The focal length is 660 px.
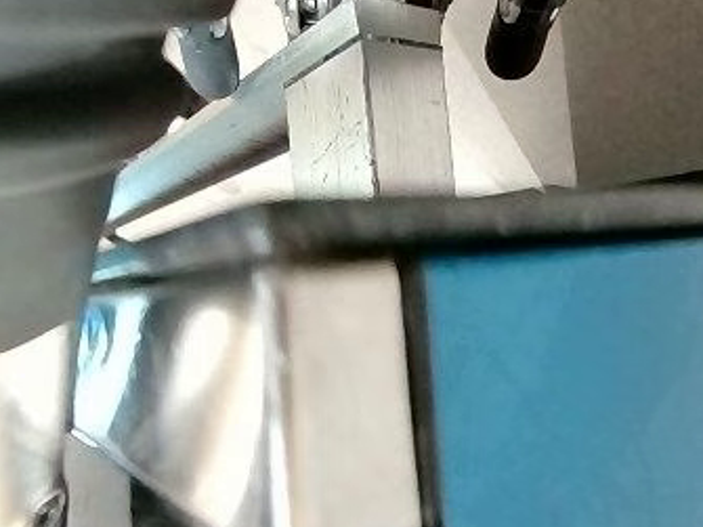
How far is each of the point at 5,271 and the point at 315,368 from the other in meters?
0.03

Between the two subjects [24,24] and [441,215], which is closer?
[24,24]

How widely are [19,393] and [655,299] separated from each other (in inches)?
3.22

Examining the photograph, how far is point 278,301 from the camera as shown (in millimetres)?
61

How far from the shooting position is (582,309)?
0.266 feet

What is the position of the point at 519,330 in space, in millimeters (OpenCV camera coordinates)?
(19, 8, 75)

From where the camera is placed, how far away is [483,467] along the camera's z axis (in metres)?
0.07

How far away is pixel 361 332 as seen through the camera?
6.5cm

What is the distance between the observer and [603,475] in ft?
0.28

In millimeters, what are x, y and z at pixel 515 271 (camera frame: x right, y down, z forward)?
(18, 1, 75)

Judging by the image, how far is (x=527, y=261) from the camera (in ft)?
0.25

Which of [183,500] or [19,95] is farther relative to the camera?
[183,500]

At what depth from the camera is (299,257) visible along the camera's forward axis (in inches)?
2.43

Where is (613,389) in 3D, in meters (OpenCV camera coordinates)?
(0.033, 0.016, 0.085)

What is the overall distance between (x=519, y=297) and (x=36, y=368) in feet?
0.19

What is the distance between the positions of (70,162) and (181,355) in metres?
0.03

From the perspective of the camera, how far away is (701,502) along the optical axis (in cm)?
9.8

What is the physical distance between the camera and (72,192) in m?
0.06

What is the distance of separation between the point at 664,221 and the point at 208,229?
0.201ft

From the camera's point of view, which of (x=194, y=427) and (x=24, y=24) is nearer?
(x=24, y=24)
